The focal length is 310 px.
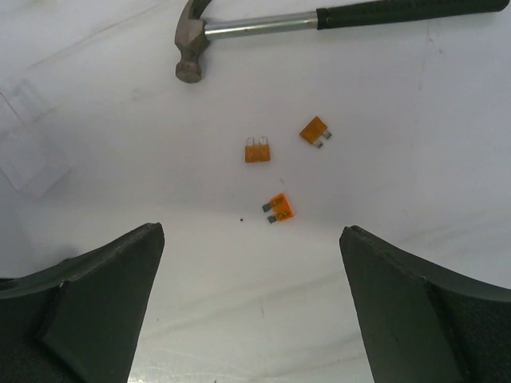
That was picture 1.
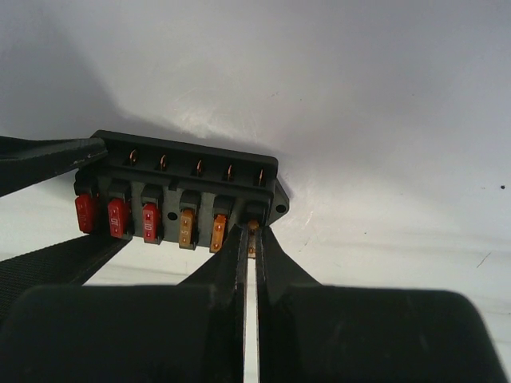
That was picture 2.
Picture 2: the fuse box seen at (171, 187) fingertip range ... 4.0 centimetres
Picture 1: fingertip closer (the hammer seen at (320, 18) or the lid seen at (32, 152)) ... the hammer
